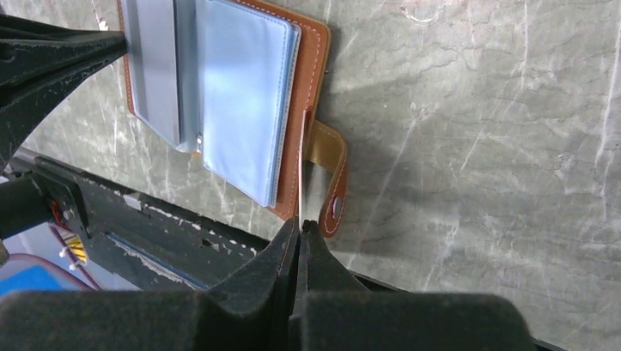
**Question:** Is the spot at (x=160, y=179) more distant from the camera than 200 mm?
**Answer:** yes

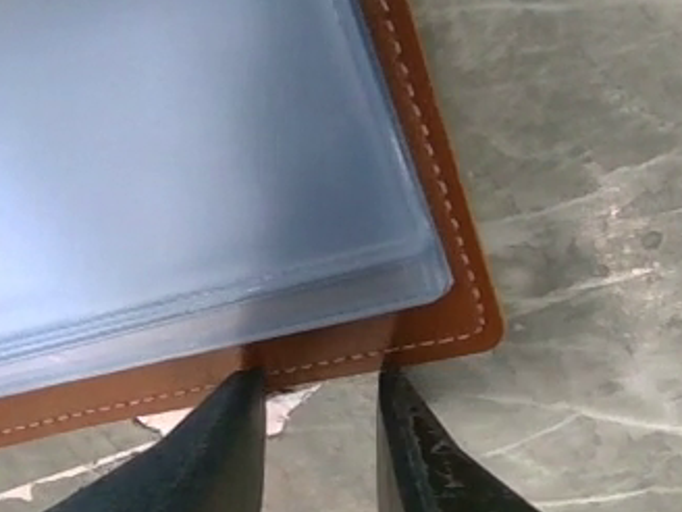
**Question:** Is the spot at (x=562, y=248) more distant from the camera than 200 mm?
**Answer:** no

